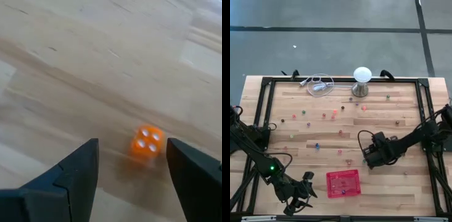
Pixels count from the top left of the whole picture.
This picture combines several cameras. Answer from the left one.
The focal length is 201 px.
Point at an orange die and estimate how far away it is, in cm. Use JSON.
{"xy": [146, 143], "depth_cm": 11.2}
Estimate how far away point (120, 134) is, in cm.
11.9
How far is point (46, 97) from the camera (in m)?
0.123
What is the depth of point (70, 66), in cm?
12.7
